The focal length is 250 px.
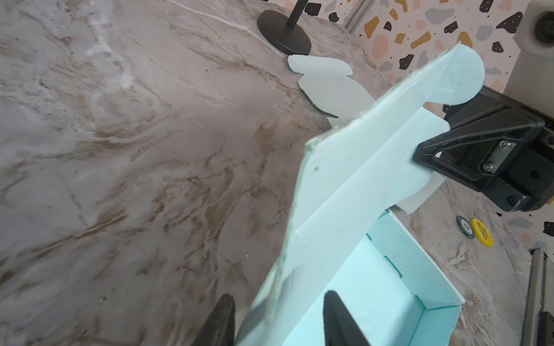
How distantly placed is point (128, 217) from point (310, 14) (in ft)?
2.23

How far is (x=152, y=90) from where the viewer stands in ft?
0.84

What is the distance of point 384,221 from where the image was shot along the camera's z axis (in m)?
0.26

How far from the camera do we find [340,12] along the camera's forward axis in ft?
2.36

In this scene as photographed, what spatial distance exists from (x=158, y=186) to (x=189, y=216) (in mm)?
35

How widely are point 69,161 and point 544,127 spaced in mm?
357

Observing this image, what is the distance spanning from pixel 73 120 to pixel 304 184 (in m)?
0.22

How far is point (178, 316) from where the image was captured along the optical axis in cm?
17.1

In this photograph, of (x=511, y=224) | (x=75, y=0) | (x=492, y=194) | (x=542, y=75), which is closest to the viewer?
(x=542, y=75)

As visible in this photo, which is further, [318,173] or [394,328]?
[394,328]

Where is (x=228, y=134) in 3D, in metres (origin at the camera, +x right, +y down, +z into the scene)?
(-0.054, -0.041, 0.278)

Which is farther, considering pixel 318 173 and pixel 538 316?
pixel 538 316

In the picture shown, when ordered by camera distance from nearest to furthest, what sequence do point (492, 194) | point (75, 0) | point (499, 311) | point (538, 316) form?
point (492, 194)
point (75, 0)
point (499, 311)
point (538, 316)

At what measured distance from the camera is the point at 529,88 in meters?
0.19

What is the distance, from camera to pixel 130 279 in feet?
0.55

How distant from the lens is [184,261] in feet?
0.62

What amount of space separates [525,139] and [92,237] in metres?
0.32

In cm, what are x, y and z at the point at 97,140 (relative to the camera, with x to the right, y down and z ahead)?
(-14.7, -2.5, 20.4)

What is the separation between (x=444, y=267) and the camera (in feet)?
1.15

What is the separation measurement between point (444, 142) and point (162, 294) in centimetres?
23.1

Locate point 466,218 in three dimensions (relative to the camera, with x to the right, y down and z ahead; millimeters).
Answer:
(355, 80, 461)

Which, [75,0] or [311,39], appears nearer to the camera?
[75,0]

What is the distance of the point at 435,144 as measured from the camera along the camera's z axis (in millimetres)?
189
